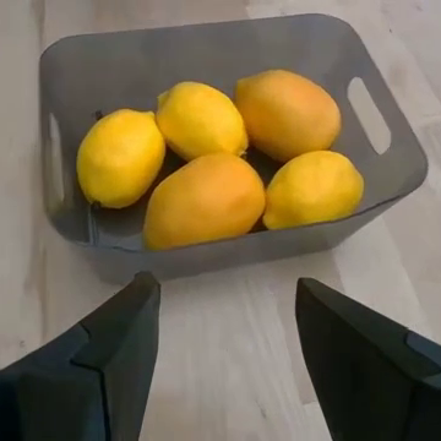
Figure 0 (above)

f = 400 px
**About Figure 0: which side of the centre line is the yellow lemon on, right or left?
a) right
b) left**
a

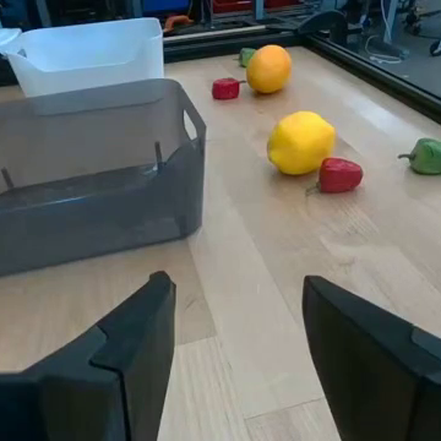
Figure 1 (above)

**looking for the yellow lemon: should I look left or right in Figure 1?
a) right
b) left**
a

